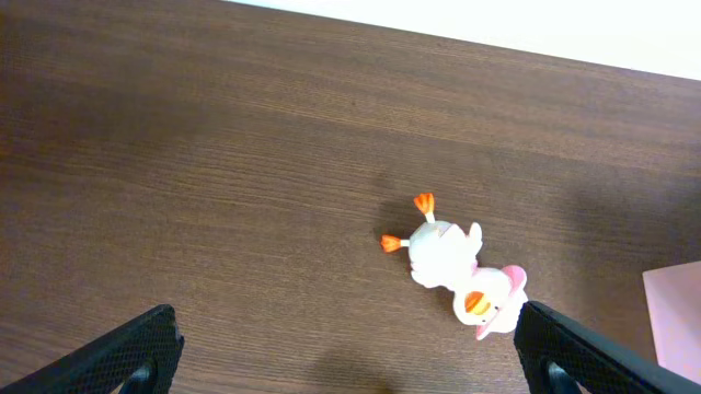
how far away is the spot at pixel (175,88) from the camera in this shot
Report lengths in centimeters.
Roughly 37.8cm.

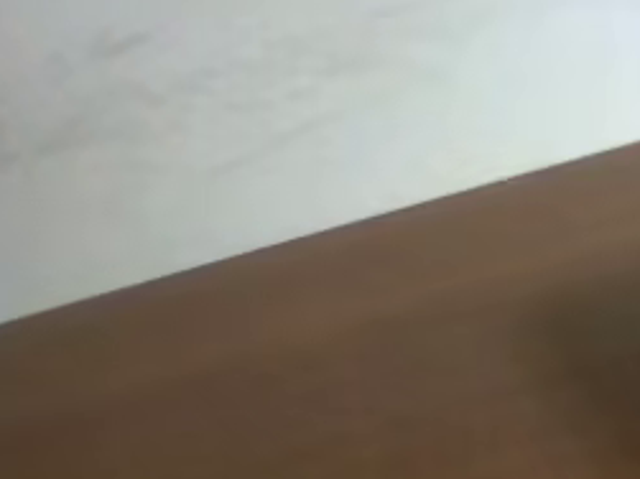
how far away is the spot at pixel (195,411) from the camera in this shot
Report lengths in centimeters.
Roughly 46.0cm.

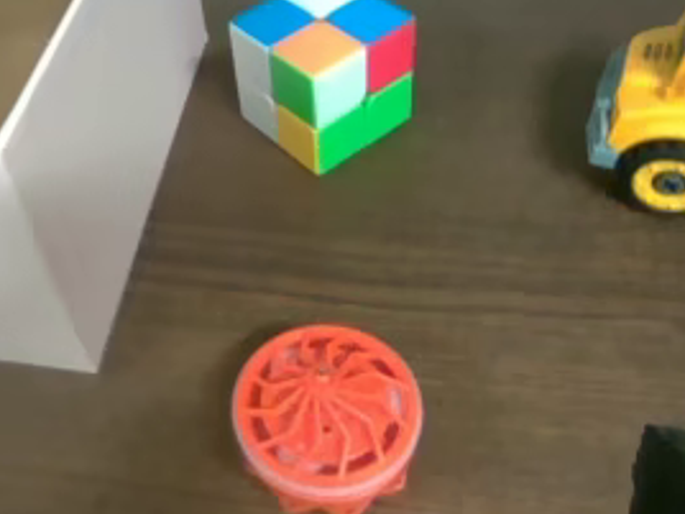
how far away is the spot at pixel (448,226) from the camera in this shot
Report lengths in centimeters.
Roughly 31.0cm.

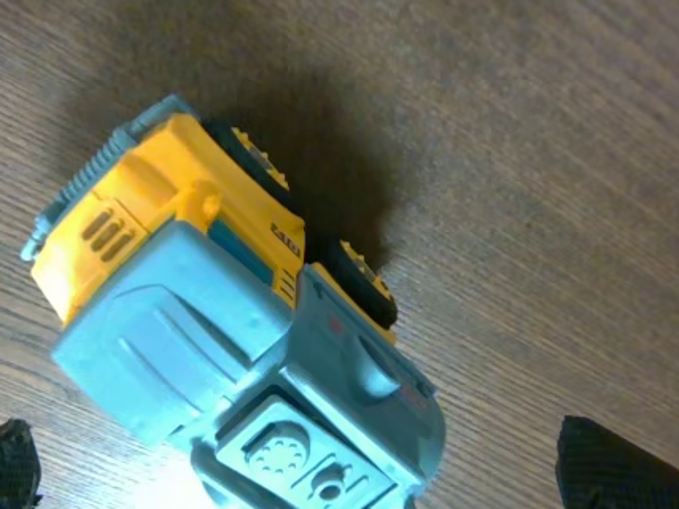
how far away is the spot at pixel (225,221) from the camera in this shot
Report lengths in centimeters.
Roughly 9.7cm.

